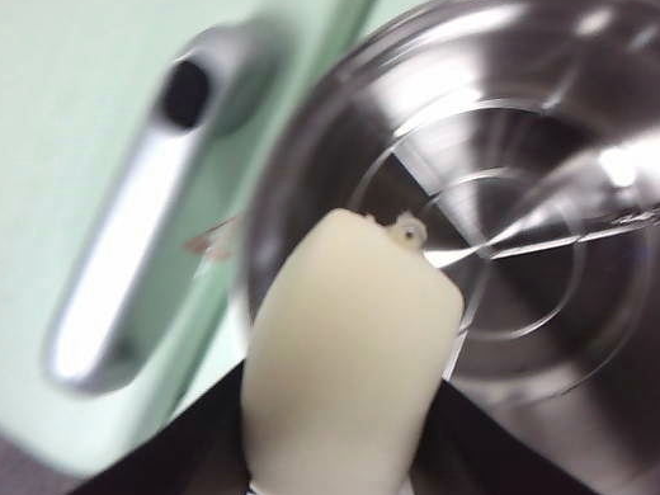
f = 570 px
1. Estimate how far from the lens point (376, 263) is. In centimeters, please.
About 9.5 cm.
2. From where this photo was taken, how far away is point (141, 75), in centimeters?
About 21.1 cm.
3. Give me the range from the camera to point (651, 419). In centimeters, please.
About 18.5 cm.
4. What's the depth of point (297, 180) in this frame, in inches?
About 6.5 in.
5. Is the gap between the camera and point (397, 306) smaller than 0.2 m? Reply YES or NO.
YES.
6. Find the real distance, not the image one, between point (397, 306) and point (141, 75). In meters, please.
About 0.162 m.
